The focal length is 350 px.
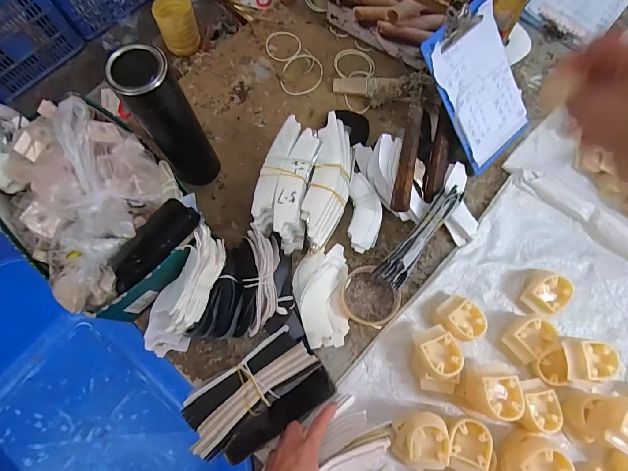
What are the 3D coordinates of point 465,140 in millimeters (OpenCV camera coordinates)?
(234, -146, 536)

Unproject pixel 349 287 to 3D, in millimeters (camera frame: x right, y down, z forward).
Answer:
(54, 78, 521)

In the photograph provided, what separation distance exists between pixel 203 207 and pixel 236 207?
0.05 m

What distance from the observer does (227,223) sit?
21.46 inches

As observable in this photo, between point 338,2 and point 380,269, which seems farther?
point 338,2

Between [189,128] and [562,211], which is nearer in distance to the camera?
[189,128]

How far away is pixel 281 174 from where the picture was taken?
1.600 ft

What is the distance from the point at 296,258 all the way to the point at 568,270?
414 millimetres

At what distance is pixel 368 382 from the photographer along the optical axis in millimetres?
481

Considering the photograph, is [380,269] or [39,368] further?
[39,368]

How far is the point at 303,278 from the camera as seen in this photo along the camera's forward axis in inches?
20.30

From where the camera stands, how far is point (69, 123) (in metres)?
0.39

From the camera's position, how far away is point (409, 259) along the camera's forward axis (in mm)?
479

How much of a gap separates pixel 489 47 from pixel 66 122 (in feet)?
1.90

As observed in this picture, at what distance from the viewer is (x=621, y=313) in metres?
0.51

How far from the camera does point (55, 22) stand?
1.40 meters

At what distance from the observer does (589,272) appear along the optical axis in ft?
1.73

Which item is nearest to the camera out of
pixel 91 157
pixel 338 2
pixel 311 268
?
pixel 91 157

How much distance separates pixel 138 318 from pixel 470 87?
59.2 cm

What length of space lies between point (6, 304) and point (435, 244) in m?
0.80

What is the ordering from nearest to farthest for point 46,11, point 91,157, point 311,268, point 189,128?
point 91,157, point 189,128, point 311,268, point 46,11

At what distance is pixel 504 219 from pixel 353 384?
34.1cm

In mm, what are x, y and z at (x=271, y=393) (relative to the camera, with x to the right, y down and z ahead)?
(-52, 192, 422)
